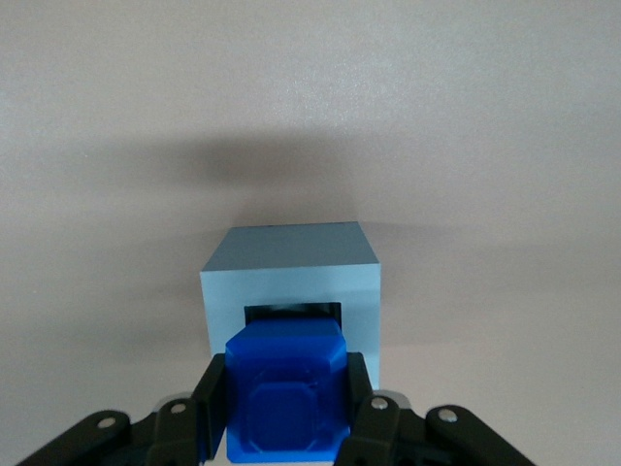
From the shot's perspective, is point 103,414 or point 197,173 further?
point 197,173

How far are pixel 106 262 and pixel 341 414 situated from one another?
8.31 inches

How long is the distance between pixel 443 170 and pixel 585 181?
3.94 inches

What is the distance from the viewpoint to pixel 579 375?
299mm

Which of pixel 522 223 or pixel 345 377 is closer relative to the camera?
pixel 345 377

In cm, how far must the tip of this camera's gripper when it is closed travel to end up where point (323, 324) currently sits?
2.0

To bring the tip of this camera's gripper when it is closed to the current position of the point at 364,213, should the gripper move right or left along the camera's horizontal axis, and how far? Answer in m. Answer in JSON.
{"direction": "right", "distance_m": 0.044}

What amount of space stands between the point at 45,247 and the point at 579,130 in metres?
0.37

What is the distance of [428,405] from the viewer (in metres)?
0.30

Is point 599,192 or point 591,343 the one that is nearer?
point 599,192

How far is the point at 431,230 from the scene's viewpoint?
0.859 feet

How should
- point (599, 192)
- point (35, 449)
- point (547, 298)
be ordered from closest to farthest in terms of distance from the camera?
1. point (599, 192)
2. point (547, 298)
3. point (35, 449)

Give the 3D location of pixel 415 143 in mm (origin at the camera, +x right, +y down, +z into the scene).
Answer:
(66, -59, 245)

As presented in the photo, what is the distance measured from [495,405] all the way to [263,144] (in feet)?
0.91

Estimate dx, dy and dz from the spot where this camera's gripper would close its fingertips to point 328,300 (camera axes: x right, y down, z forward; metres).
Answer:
(0.017, -0.020, 0.034)

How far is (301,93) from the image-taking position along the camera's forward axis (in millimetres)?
235

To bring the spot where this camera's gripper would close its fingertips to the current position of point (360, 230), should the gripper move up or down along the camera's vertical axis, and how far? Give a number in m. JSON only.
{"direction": "up", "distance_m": 0.055}

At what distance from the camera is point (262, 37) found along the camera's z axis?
226 millimetres

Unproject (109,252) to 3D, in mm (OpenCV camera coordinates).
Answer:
(-145, 14, 261)

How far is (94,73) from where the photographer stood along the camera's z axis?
22.9 cm

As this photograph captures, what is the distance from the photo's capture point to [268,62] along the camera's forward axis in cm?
23.0

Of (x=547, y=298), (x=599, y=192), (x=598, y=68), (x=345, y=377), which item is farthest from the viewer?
(x=547, y=298)

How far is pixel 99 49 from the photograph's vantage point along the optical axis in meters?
0.23

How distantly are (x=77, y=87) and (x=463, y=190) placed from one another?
0.26 m

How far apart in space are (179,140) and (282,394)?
0.594ft

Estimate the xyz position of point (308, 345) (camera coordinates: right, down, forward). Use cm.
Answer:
(-0.2, 3.9, 13.2)

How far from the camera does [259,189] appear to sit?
251 millimetres
